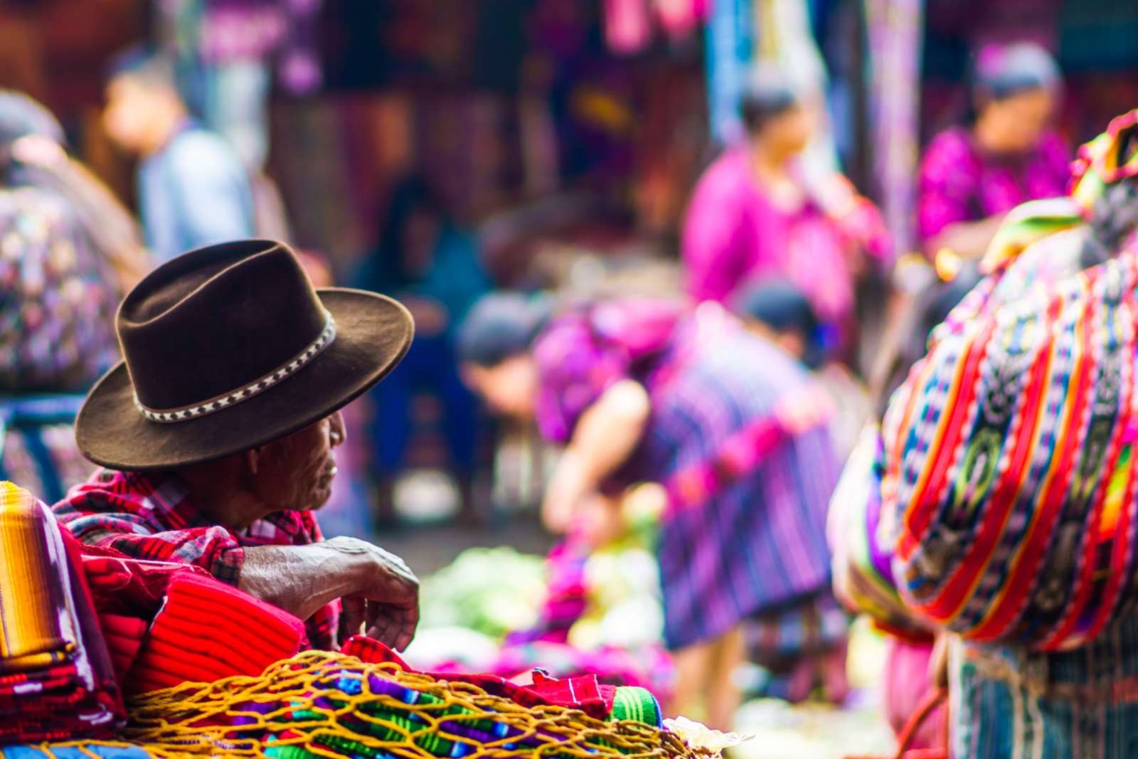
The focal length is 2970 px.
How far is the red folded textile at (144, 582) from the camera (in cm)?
329.3
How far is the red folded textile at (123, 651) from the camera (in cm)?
323.0
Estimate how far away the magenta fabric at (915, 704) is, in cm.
618.0
